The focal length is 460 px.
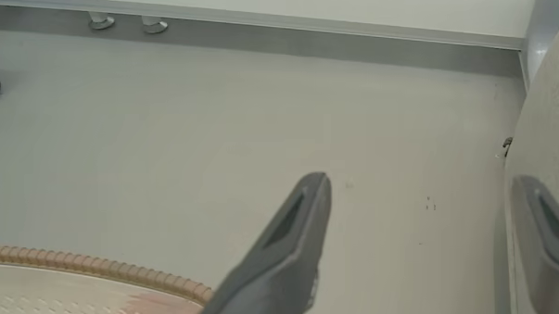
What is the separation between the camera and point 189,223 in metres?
0.515

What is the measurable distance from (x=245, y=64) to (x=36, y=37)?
0.331 meters

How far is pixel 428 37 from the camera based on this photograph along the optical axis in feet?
1.930

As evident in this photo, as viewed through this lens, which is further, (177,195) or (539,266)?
(177,195)

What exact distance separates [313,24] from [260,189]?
0.246 meters

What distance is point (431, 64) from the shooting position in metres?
0.639

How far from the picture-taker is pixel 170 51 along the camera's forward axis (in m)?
0.732

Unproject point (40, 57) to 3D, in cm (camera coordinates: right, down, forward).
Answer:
(-33.3, -14.3, 75.3)

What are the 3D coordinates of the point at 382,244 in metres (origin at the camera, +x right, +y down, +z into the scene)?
(0.104, 0.091, 0.457)

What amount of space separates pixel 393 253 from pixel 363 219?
0.051 m

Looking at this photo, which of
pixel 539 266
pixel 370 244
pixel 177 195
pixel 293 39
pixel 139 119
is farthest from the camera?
pixel 293 39

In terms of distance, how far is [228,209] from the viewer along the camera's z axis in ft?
1.700

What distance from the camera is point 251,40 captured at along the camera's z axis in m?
0.729

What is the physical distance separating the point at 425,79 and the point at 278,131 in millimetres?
222

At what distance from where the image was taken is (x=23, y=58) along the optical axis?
757 mm

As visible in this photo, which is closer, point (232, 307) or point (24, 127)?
point (232, 307)

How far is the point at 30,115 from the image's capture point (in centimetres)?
66.8

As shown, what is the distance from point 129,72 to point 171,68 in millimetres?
56

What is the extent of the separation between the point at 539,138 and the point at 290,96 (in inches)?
15.84

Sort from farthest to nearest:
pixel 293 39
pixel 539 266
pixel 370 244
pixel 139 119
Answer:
pixel 293 39 > pixel 139 119 > pixel 370 244 > pixel 539 266

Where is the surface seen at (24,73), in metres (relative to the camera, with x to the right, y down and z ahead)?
(-0.343, -0.116, 0.731)

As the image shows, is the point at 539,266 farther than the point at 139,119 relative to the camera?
No

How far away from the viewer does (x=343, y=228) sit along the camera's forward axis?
0.479 meters
